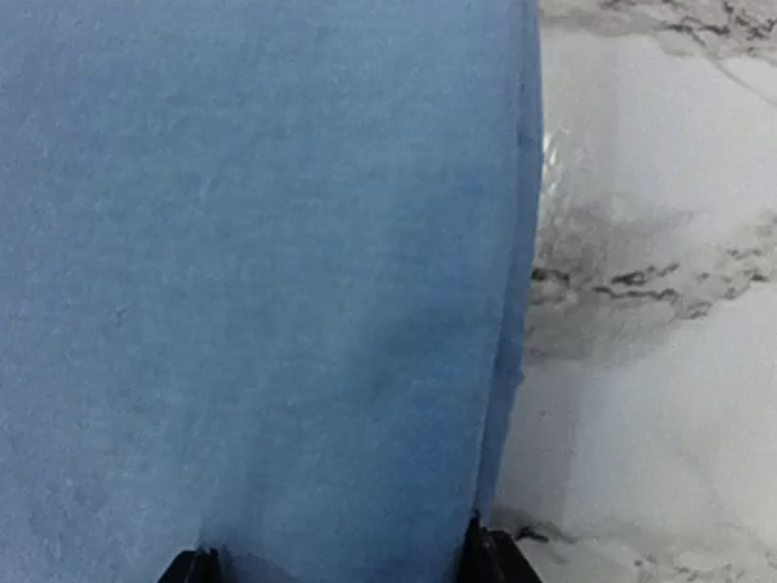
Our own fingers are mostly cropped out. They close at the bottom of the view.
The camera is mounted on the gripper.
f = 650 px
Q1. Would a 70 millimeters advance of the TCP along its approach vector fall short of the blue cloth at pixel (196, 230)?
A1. no

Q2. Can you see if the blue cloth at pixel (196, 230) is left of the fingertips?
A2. yes

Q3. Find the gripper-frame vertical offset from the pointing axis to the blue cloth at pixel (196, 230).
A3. up: 38 millimeters

